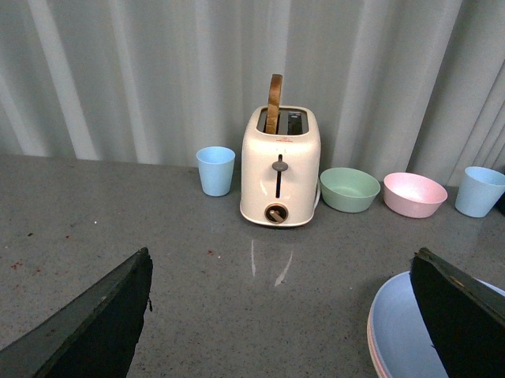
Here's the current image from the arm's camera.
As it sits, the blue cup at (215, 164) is 3 inches tall.
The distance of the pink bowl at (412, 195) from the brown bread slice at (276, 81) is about 15 inches.
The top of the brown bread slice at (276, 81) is 10 inches above the table.
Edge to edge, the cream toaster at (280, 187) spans 5 inches.
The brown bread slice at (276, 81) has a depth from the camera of 21 inches.
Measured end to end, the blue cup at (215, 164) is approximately 4 inches.
